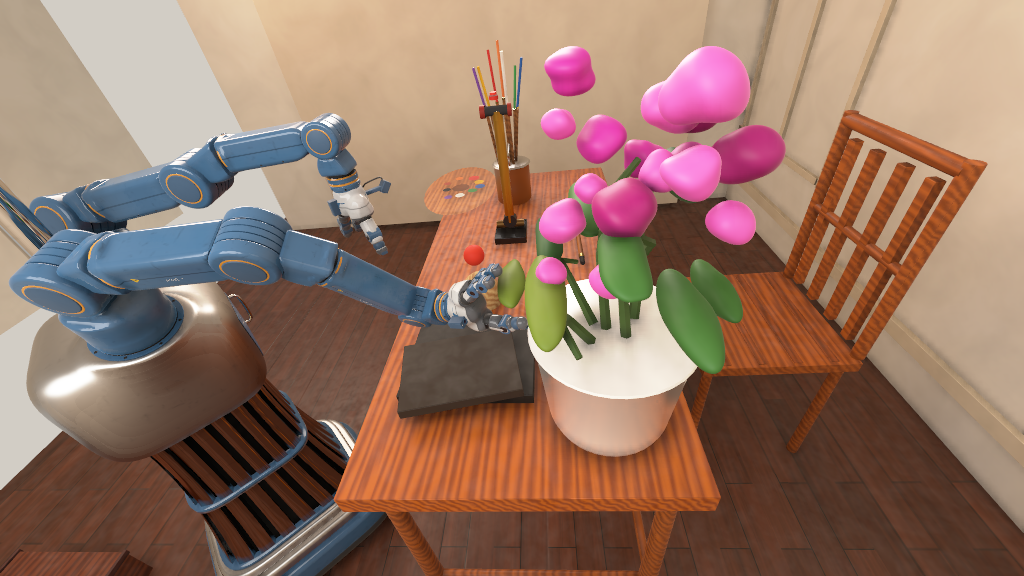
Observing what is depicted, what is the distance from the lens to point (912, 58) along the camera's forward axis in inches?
57.54

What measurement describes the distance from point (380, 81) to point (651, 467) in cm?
269.3

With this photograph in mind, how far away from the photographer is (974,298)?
129.5 cm

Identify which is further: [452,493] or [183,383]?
[183,383]

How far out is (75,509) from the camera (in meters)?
1.582

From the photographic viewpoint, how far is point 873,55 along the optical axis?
1.621 metres

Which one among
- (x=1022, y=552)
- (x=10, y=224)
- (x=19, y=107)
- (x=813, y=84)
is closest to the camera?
(x=10, y=224)

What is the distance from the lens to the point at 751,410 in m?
1.611

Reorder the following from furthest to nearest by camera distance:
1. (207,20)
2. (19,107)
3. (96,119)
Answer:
(96,119)
(19,107)
(207,20)

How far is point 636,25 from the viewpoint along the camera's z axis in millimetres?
2303

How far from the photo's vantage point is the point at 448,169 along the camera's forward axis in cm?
288.0

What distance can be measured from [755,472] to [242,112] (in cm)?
365.8

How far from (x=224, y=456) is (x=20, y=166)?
11.343ft

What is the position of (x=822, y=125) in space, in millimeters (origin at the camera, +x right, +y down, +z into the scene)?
(1526, -799, 1950)

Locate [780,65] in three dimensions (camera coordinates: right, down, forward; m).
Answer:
(1.529, -1.267, 2.260)

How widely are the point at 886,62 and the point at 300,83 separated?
3.053 metres

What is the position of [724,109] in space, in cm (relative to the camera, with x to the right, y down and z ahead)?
(15.5, -13.0, 29.0)

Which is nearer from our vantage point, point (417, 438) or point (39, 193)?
point (417, 438)

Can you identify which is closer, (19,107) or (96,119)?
(19,107)

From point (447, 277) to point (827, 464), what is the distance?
1.492 meters

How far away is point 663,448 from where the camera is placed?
736 millimetres

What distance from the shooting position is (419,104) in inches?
103.04

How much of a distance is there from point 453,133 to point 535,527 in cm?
237.3
